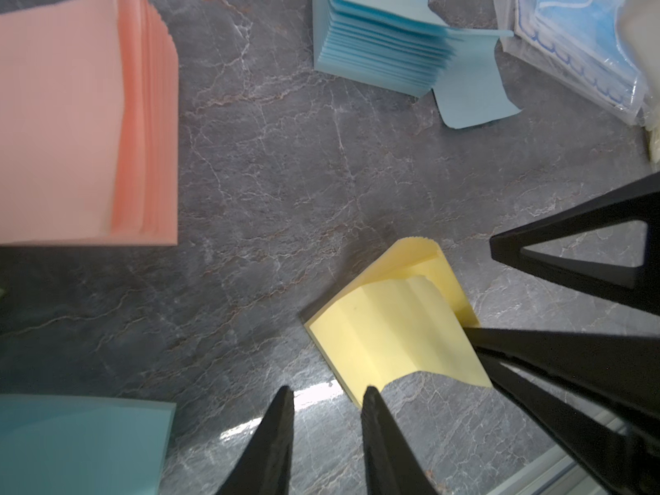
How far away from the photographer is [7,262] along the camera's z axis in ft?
0.317

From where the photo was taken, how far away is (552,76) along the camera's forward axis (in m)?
0.244

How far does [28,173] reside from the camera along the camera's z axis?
0.280ft

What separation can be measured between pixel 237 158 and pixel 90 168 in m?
0.061

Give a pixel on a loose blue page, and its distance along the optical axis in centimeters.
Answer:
[474,98], 20.3 centimeters

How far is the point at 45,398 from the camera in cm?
9.7

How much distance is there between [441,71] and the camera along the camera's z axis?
0.164 metres

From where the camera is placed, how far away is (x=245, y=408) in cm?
12.6

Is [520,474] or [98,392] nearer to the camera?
[98,392]

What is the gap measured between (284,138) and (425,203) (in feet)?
0.314

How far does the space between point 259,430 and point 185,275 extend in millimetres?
73

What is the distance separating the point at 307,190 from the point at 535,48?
0.802 ft

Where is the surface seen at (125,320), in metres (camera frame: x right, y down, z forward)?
(-0.083, 0.028, 0.110)

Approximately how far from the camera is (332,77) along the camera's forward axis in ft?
0.517

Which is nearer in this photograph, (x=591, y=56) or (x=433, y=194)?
(x=433, y=194)

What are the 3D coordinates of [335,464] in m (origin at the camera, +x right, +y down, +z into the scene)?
(0.003, 0.104, 0.142)

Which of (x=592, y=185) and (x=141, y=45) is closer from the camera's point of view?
(x=141, y=45)

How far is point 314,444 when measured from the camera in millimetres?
138
